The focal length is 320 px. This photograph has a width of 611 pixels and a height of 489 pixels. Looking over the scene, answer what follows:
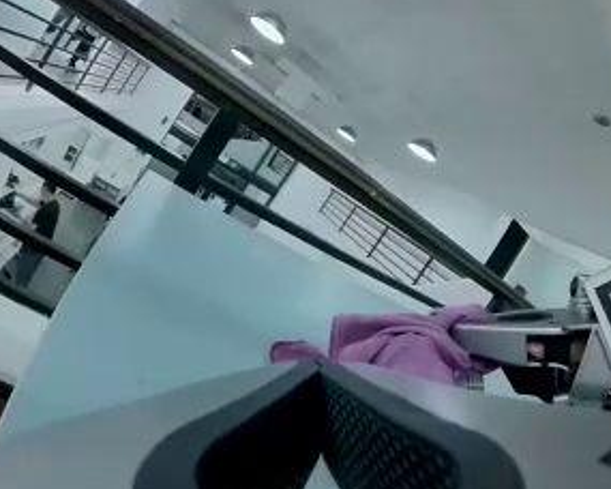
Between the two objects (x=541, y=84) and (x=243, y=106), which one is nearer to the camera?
(x=243, y=106)

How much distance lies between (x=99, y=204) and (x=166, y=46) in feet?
1.281

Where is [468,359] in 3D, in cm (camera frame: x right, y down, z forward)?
(14.8, 11.0, 27.7)

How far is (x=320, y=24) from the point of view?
3896 millimetres

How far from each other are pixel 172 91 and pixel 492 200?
6.364 metres

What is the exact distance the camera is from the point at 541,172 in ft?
11.656

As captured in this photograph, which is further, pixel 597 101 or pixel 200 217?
pixel 597 101

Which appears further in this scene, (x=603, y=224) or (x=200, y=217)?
(x=603, y=224)

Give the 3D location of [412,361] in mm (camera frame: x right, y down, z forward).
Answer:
(91, 104, 271)

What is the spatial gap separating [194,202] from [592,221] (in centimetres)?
488.3

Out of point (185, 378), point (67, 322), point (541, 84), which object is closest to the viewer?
point (67, 322)

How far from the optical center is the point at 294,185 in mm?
7627

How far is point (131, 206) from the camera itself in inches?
16.78

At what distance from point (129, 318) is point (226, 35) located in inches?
257.77

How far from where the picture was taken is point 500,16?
2.263 meters

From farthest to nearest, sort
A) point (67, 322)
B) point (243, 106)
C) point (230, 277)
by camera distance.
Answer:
point (243, 106)
point (230, 277)
point (67, 322)

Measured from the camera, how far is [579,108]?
2444 millimetres

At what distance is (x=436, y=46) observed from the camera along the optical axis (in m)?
3.099

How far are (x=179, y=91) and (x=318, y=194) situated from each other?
3833 mm

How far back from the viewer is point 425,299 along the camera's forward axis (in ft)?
3.963

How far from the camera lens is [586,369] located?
187mm

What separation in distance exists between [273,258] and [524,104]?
373.8cm

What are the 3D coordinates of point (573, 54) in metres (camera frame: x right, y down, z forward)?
(2.463, -1.656, 2.067)
